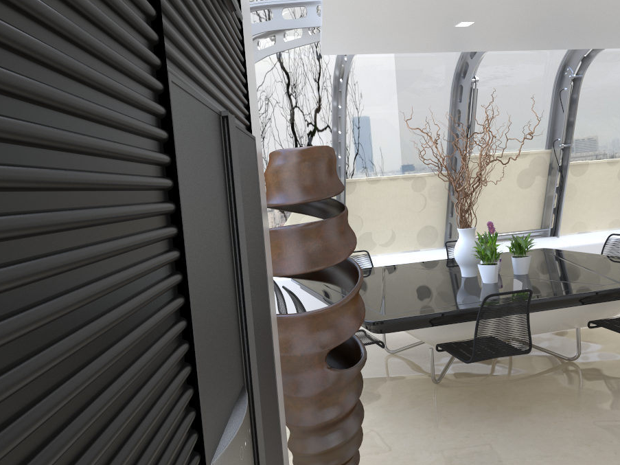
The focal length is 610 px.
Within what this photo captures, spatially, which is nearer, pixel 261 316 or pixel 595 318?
pixel 261 316

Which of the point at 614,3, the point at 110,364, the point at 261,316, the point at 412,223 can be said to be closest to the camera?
the point at 110,364

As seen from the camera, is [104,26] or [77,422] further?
[104,26]

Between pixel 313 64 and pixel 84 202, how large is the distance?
6636mm

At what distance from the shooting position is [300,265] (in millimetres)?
2668

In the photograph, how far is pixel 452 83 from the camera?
7483 millimetres

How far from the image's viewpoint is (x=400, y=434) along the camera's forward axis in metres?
3.95

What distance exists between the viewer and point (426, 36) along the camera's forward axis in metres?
5.39

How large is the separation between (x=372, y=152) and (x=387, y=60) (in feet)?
3.69

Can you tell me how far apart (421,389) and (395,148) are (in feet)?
11.9

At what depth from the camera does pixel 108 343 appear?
542 mm

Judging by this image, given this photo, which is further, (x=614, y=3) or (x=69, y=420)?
(x=614, y=3)

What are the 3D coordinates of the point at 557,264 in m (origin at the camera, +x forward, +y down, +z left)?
(5.68, 0.30, -2.33)

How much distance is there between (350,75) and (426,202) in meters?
1.93

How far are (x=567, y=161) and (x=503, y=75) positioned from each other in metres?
1.45

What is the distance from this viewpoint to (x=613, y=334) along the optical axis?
19.3 ft

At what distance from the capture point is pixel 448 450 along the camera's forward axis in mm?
3658

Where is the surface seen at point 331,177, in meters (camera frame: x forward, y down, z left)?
(2.77, -0.25, -0.10)

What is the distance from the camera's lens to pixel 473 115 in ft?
24.3

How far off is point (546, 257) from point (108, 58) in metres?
6.21

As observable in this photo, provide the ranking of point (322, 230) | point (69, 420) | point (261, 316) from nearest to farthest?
point (69, 420), point (261, 316), point (322, 230)

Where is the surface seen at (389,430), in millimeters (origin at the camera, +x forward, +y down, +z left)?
(4034, 1319, -531)

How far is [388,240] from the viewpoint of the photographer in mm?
7933
